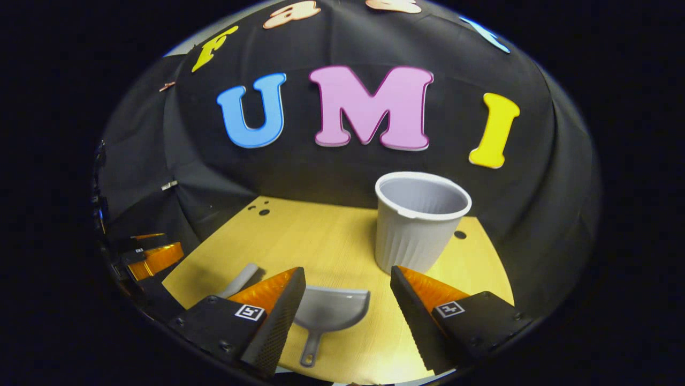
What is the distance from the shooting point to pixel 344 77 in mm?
392

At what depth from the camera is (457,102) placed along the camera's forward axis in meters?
0.358

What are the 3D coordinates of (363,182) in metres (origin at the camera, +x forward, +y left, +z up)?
(0.641, -0.073, 0.063)

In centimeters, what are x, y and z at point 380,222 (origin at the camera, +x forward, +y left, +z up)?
(41.0, -9.1, -7.0)

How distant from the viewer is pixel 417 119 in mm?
434

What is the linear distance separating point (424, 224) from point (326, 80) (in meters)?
0.523

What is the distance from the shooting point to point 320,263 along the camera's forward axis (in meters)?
0.533

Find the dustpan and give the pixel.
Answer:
[330,311]

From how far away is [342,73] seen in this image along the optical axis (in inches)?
15.11

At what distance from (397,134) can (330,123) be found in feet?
0.704

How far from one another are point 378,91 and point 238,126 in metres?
0.560

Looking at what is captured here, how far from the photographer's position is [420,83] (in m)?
0.353

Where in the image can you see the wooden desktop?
(332, 242)

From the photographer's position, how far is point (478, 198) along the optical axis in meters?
0.556

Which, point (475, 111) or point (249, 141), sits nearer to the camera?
point (475, 111)

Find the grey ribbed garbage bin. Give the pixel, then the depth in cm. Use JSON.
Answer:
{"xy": [420, 222], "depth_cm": 30.8}

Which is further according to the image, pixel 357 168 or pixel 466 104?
pixel 357 168

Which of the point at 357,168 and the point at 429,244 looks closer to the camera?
the point at 429,244

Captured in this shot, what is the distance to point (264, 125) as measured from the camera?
21.50 inches

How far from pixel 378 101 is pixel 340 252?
0.576 m
